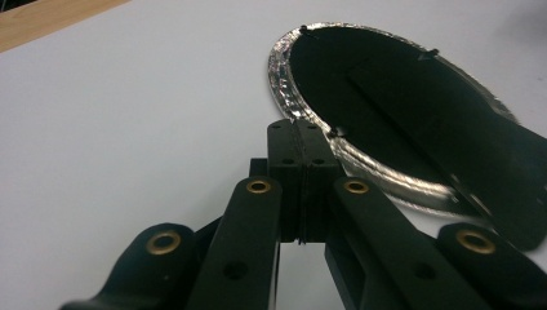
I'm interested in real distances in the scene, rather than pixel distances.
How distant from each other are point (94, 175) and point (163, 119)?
0.156 ft

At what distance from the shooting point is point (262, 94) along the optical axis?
0.593 feet

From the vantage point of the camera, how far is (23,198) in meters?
0.138

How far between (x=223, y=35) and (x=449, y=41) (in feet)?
0.598

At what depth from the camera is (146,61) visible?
198 mm

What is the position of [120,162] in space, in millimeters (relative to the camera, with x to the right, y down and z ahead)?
(-82, 4, 151)

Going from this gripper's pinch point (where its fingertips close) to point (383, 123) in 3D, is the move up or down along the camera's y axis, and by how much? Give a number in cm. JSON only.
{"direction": "up", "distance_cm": 2.5}

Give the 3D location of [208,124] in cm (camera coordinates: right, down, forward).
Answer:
(-3.8, -1.8, 16.6)

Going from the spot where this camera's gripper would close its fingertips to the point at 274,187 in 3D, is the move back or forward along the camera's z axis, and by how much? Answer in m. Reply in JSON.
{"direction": "back", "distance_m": 0.036}

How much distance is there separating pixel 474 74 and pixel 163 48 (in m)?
0.230

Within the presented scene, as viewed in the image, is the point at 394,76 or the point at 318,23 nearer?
the point at 394,76

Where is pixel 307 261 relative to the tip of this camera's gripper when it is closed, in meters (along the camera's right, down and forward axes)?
(0.005, 0.041, 0.012)

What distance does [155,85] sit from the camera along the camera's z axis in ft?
0.604

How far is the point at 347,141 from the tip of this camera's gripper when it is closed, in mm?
53

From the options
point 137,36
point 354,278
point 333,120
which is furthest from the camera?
point 137,36

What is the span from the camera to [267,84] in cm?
18.6

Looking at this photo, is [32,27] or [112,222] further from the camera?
[32,27]

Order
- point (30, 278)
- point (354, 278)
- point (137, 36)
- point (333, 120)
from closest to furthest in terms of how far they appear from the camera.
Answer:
point (354, 278)
point (30, 278)
point (333, 120)
point (137, 36)

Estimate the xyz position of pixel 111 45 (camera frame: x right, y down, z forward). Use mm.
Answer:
(-121, -82, 209)

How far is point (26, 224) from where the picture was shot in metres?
0.130

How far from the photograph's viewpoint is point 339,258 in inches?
2.86

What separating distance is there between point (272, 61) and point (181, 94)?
68 millimetres

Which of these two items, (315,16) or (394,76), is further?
(315,16)

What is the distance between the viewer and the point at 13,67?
0.630 feet

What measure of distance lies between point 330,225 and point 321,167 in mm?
17

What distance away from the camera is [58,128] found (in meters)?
0.163

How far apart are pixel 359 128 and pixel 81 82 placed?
183 millimetres
